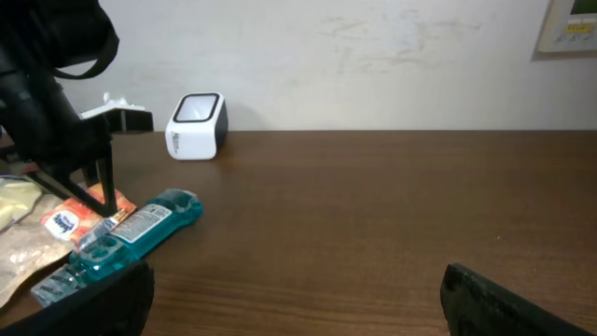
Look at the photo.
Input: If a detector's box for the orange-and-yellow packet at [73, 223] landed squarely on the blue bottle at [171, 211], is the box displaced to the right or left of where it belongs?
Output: right
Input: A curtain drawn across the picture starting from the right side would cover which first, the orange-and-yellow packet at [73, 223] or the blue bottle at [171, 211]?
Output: the blue bottle
